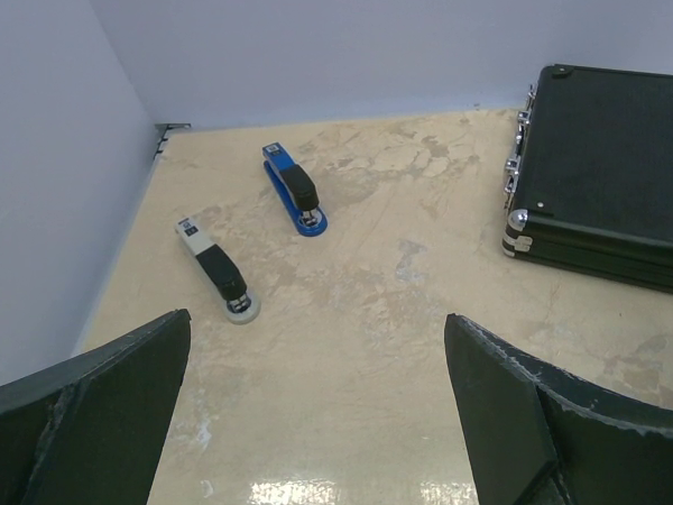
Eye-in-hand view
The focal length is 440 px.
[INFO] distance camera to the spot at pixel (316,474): 35.8 cm.
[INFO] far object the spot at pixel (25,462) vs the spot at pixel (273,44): The spot at pixel (273,44).
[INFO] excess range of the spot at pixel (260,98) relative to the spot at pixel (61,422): 58.8 cm.
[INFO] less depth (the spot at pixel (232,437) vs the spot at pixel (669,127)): The spot at pixel (232,437).
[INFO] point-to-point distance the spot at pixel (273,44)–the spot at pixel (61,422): 61.1 cm.
